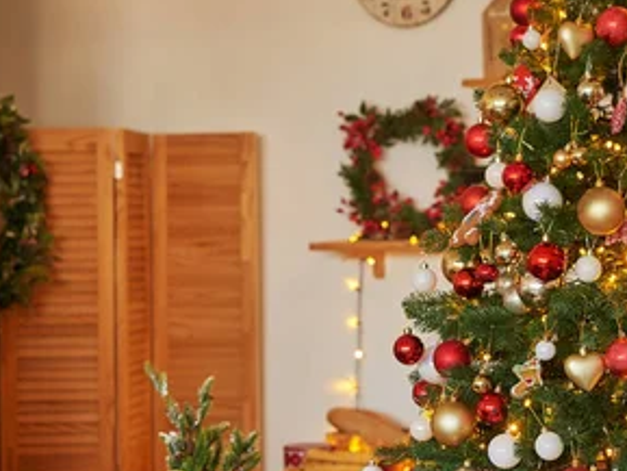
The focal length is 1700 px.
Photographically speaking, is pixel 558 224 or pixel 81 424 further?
pixel 81 424

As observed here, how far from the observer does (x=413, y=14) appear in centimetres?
585

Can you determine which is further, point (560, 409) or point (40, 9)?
point (40, 9)

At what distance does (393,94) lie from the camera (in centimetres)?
590

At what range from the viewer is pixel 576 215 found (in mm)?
3075

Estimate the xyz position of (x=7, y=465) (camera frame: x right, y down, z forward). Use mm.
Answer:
(-1019, 766, 5676)

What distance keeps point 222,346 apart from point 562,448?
10.4 ft

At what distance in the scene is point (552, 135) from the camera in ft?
10.2

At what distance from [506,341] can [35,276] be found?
269cm

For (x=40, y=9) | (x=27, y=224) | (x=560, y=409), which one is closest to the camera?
(x=560, y=409)

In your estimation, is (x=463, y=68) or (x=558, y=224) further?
(x=463, y=68)

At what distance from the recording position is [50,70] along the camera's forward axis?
21.4ft

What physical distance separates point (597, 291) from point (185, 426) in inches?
35.1

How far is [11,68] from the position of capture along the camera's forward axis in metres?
6.57

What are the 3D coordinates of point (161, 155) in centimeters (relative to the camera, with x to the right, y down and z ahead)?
(-54, -29, 609)

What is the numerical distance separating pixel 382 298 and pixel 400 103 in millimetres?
684

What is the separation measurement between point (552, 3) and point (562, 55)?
0.36 ft

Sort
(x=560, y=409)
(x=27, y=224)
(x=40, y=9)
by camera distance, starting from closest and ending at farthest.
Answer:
(x=560, y=409) < (x=27, y=224) < (x=40, y=9)

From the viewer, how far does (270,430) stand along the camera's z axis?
20.0ft

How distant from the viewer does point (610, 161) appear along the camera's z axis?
3.07 metres

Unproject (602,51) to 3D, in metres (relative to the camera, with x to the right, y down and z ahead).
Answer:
(0.53, -0.34, 3.08)

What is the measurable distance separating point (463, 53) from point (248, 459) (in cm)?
267

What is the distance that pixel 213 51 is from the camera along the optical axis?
20.5 ft
